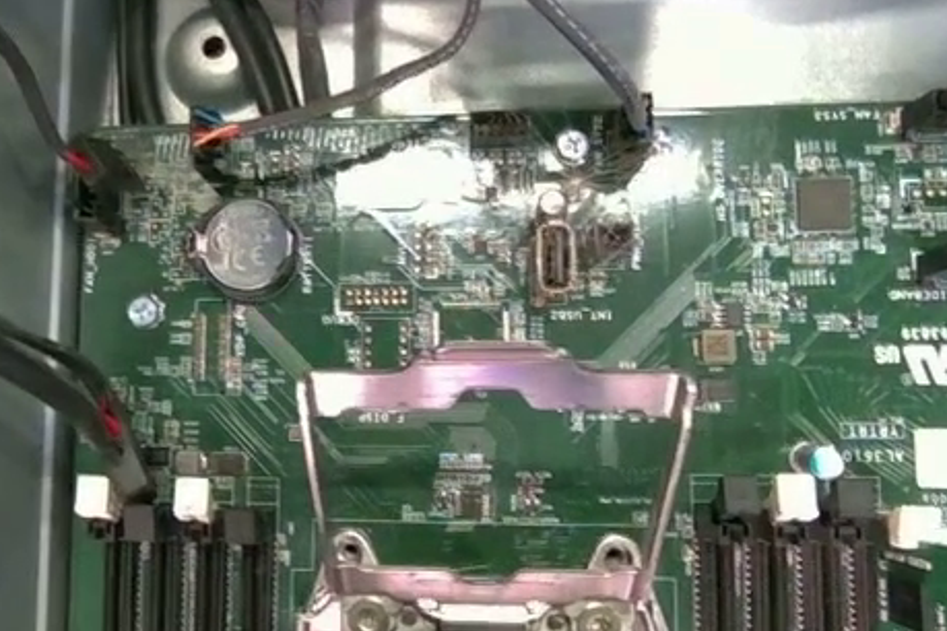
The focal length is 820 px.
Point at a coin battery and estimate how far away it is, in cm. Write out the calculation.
Location: (246, 244)
Opposite edges: (219, 205), (276, 291)
Apparent size = sqrt((276 - 219)**2 + (291 - 205)**2) = 103 px
True size ~ 2.3 cm
Distance = focal length * true size / apparent size = 820 * 2.3 / 103 = 18.3 cm
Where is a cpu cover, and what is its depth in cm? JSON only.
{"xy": [494, 376], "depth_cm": 12.6}
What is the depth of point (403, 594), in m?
0.167
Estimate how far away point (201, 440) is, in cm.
18.1
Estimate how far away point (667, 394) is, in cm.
12.4
